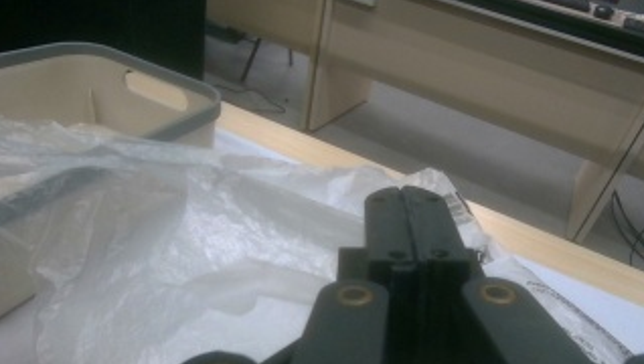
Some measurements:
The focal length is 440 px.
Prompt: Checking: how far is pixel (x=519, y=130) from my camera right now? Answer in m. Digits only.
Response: 1.55

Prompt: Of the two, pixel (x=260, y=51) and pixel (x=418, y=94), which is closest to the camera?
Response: pixel (x=418, y=94)

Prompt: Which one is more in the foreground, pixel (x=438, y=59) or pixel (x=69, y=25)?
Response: pixel (x=69, y=25)

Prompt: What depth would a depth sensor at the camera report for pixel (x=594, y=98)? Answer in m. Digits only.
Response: 1.37

